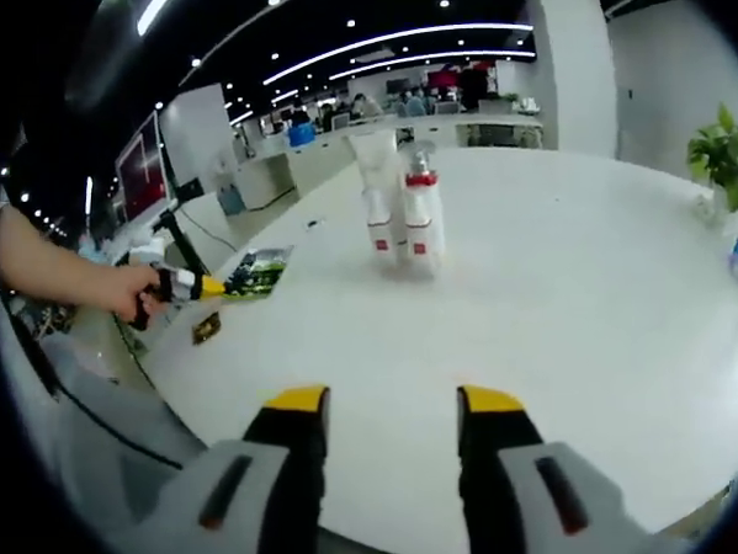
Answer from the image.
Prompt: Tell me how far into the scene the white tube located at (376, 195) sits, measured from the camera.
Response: The white tube located at (376, 195) sits about 30.0 cm away.

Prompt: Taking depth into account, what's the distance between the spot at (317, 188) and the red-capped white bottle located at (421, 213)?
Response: Around 64.0 cm, point to point.

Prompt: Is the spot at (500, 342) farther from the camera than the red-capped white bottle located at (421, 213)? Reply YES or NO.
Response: NO.

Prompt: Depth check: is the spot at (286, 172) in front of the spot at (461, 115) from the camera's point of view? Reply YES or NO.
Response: NO.

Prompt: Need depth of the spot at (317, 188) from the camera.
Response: 82.8 cm, roughly.

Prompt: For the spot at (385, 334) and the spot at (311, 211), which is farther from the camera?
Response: the spot at (311, 211)

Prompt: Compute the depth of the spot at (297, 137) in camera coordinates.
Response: About 283.9 cm.

